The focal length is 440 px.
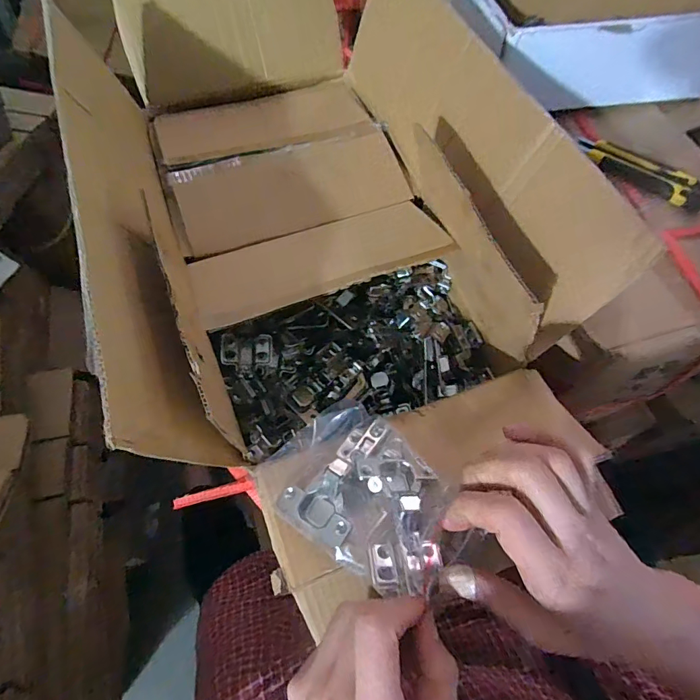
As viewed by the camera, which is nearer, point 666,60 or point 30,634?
point 30,634

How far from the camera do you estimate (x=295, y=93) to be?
60.6 cm

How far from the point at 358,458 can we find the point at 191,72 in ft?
1.740

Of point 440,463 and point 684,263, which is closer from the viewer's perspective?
point 440,463

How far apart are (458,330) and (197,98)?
446mm

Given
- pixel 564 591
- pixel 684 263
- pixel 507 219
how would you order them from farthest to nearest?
pixel 684 263 > pixel 507 219 > pixel 564 591

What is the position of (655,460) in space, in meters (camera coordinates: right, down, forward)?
(0.651, 0.239, 0.944)

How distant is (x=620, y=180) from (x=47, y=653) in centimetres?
78.5

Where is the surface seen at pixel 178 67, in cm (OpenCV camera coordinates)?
(-21.4, -34.9, 55.7)

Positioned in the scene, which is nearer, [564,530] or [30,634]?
[564,530]

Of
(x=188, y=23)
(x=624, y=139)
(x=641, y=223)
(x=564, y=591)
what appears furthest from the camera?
(x=624, y=139)

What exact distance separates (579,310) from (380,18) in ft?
1.437

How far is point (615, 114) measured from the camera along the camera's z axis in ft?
2.118

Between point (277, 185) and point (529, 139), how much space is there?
10.84 inches

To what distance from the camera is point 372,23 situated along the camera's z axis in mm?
569

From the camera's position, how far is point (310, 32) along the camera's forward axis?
594mm

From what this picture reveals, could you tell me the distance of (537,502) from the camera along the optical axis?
23.3 centimetres

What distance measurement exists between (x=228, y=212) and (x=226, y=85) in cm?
20.1

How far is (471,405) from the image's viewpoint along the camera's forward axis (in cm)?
37.6

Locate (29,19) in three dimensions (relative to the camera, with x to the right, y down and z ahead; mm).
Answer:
(-1205, -1237, 1674)

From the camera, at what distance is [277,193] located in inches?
20.66

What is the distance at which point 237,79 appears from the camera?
22.93 inches

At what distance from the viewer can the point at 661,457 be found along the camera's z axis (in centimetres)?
93.3
